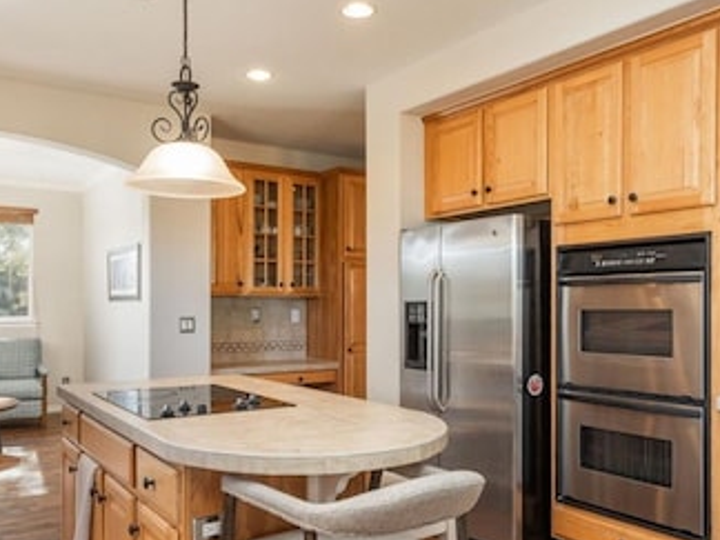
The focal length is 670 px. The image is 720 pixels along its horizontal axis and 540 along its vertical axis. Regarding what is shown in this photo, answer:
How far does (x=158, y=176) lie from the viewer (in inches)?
93.5

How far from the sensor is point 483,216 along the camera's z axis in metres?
3.94

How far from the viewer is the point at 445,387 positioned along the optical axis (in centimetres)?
365

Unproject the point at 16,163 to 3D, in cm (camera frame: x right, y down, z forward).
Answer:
(-328, -101, 633)

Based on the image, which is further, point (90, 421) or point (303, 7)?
point (303, 7)

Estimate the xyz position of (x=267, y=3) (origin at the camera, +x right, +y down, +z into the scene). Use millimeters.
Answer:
(-432, -1222, 3157)

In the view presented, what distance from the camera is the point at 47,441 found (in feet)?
19.6

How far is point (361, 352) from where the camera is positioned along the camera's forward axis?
557 cm

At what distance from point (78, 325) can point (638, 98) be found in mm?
6373

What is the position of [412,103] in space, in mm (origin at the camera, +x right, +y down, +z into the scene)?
(297, -964, 3995)

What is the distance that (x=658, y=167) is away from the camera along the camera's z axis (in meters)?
2.94

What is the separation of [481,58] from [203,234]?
238cm

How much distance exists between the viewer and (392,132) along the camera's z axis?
416 cm

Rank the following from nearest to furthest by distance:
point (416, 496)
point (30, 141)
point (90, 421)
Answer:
point (416, 496) < point (90, 421) < point (30, 141)

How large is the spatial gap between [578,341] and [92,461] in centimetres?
221

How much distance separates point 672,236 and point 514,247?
0.72m

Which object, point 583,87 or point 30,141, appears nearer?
point 583,87

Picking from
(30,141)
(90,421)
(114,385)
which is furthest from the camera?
(30,141)

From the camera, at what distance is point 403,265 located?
4.00 meters

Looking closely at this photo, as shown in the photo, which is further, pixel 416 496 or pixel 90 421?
pixel 90 421

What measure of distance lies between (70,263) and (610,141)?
20.3 ft

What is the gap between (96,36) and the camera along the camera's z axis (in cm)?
347

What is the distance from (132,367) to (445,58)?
10.9 ft
